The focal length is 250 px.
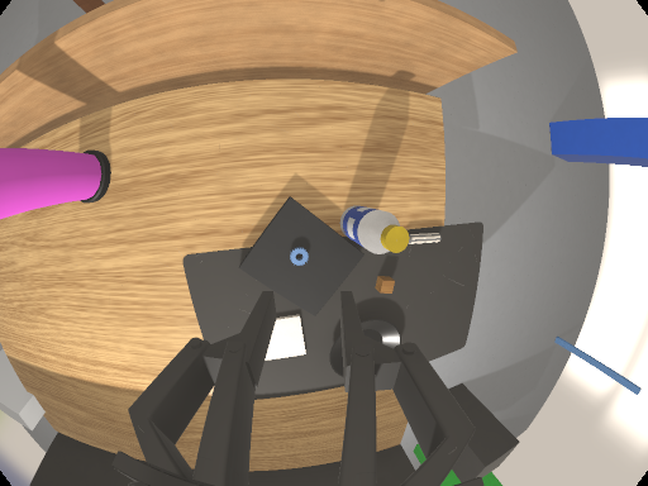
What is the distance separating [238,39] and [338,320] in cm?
47.1

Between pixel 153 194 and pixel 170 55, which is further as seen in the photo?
pixel 153 194

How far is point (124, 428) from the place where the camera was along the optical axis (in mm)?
387

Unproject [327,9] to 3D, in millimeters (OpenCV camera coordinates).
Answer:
(4, -259, 186)

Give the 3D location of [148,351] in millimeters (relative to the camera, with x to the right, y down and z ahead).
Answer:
(-343, 212, 364)

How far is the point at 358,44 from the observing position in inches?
10.47

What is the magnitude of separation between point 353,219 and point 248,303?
0.22 m

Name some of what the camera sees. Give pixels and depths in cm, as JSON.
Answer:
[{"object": "block", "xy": [385, 285], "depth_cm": 40.4}, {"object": "gear", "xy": [301, 260], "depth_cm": 35.8}, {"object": "bottle", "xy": [373, 229], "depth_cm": 28.2}, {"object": "screwdriver", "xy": [424, 238], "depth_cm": 40.9}, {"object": "tile", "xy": [286, 338], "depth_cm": 40.6}]

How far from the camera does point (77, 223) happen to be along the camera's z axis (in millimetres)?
286

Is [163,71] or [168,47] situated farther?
[163,71]

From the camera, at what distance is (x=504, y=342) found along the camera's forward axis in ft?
5.23

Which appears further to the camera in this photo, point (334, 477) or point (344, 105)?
point (334, 477)

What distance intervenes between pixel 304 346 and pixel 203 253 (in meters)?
0.24

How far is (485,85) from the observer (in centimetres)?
106.8

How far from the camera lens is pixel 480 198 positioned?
1.21m

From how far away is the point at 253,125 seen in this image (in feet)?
1.08

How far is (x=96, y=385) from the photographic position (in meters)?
0.35
